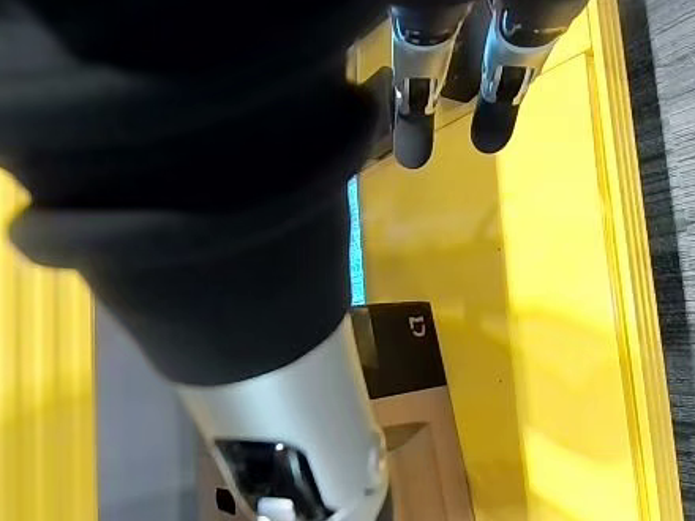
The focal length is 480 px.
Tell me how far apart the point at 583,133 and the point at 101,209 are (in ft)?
1.452

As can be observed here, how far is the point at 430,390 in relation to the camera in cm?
55.6

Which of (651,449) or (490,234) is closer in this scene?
(651,449)

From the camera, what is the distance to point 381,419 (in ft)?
1.773

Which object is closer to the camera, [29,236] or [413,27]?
[29,236]

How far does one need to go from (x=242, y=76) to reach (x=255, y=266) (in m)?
0.028

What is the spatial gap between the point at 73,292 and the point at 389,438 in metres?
0.417

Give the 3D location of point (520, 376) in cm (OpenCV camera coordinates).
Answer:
(17.4, 11.7, 47.7)

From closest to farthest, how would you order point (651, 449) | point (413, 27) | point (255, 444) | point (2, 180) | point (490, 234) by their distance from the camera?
point (255, 444) → point (413, 27) → point (2, 180) → point (651, 449) → point (490, 234)

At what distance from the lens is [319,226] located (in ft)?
0.236

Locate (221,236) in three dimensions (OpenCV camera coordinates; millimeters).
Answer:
(-16, -3, 64)

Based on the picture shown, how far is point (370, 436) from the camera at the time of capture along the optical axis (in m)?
0.108

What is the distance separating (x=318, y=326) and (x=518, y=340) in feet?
1.427

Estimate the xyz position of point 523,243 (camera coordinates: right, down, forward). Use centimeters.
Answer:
(17.5, -1.6, 46.6)

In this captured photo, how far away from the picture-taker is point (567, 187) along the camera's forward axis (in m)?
0.428

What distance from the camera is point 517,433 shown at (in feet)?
1.585

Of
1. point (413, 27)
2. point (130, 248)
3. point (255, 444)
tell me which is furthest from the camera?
point (413, 27)

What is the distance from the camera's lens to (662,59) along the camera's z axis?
19.57 inches

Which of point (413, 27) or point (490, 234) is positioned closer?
point (413, 27)

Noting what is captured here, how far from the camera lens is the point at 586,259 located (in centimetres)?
41.8

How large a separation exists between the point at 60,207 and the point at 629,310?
43.2 centimetres

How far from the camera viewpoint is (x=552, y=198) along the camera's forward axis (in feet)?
1.446
